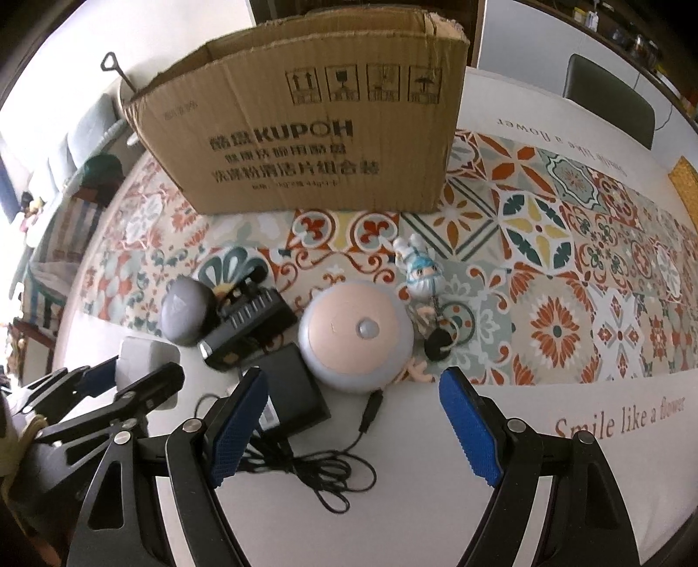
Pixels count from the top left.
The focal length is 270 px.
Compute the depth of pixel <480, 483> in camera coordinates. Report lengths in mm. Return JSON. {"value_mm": 137}
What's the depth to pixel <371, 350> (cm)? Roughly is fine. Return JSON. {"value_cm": 15}
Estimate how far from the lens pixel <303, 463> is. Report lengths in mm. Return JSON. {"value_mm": 139}
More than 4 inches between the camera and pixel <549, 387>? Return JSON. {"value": true}
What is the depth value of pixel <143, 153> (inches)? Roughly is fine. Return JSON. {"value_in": 13}
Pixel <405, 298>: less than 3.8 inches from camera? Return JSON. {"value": false}
